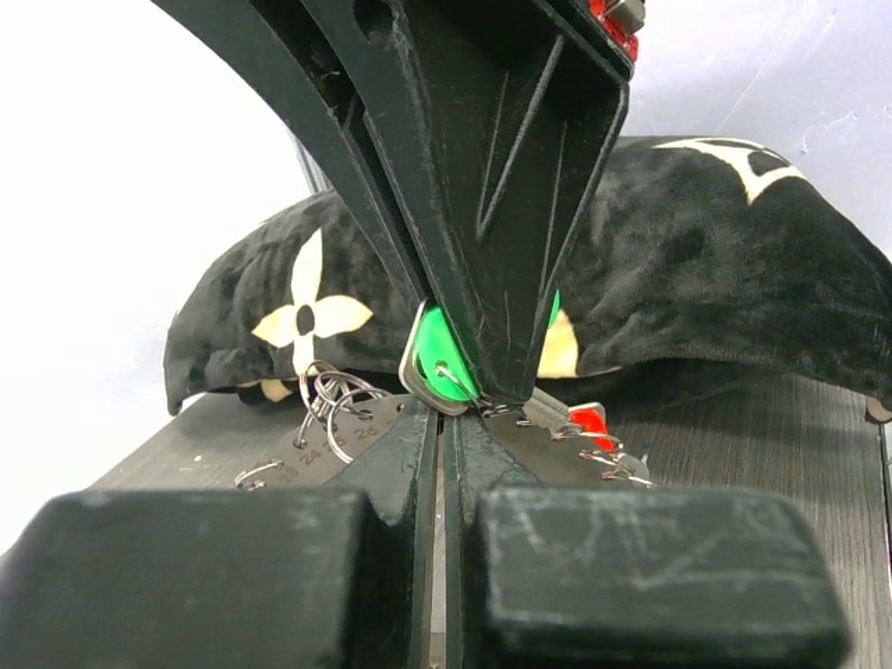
please estimate depth for the green tag at pixel (435, 344)
118 mm
What's your best estimate of how long the green tag at pixel (435, 344) is?
20 mm
